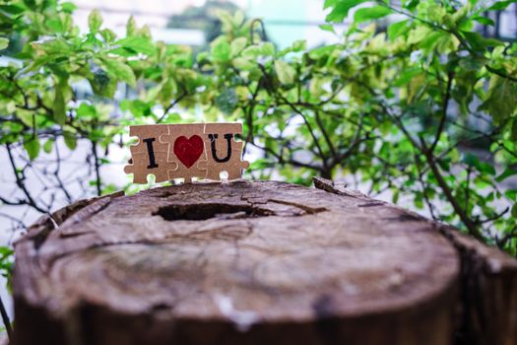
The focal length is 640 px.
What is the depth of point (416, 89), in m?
0.458
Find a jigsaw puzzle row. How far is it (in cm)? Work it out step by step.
Position in the image: (186, 152)
Endpoints: (131, 154), (241, 149)
Apparent size = sqrt((241 - 131)**2 + (154 - 149)**2) = 110 px
Real size ~ 6.3 cm
Distance = focal length * real size / apparent size = 640 * 6.3 / 110 = 36.7 cm
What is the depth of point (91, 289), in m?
0.239
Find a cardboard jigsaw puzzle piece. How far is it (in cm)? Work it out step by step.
Position in the image: (186, 151)
Endpoints: (183, 123), (190, 181)
Apparent size = sqrt((190 - 183)**2 + (181 - 123)**2) = 58 px
Real size ~ 3.3 cm
Distance = focal length * real size / apparent size = 640 * 3.3 / 58 = 36.4 cm
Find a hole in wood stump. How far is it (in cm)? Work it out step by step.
Position in the image: (210, 212)
Endpoints: (153, 213), (272, 212)
Apparent size = sqrt((272 - 153)**2 + (213 - 212)**2) = 119 px
Real size ~ 6.1 cm
Distance = focal length * real size / apparent size = 640 * 6.1 / 119 = 32.8 cm
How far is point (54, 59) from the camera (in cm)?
41.2
